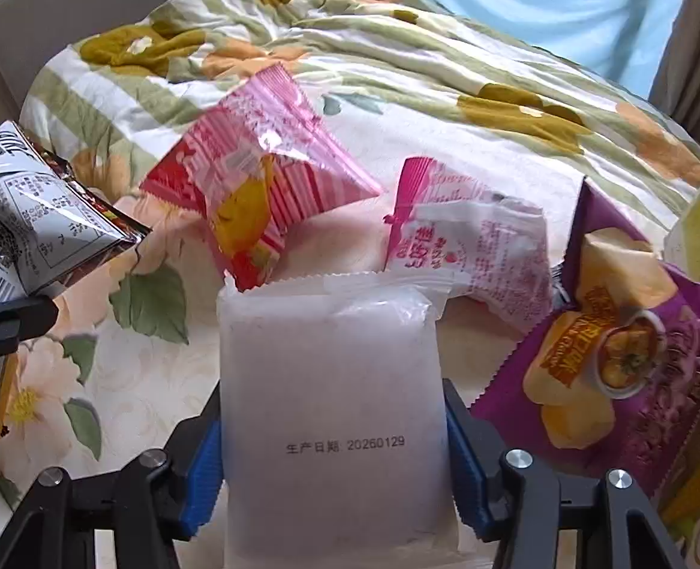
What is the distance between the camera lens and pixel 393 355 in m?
0.098

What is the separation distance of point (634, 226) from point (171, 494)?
183 mm

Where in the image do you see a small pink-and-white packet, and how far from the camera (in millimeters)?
[475, 238], 162 millimeters

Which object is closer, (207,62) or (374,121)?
(374,121)

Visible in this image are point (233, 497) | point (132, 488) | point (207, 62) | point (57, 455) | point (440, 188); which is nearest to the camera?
point (132, 488)

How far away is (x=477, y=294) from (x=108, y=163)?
0.648 m

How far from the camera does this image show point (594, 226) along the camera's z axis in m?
0.128

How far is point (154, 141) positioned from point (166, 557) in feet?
2.099

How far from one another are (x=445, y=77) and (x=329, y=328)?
0.745m

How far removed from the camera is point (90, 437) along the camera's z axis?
12.4 centimetres

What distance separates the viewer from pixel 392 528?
78 millimetres

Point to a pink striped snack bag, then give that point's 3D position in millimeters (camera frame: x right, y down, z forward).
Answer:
(254, 178), at (-46, -52, 170)

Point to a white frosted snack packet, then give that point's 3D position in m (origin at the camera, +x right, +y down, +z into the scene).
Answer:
(332, 423), at (-0.004, 0.035, 0.089)

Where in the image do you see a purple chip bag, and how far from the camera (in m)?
(625,352), 0.105 m

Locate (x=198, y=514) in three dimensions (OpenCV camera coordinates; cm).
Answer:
(-3.3, 5.1, 6.5)

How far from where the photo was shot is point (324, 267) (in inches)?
7.85

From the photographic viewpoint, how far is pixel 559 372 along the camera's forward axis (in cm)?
12.4

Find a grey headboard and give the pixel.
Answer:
[104,4]

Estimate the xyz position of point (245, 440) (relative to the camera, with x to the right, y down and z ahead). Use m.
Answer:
(-0.027, 0.041, 0.087)

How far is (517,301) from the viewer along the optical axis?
0.157 metres

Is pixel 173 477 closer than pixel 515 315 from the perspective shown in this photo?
Yes

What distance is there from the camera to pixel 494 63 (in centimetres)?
68.6
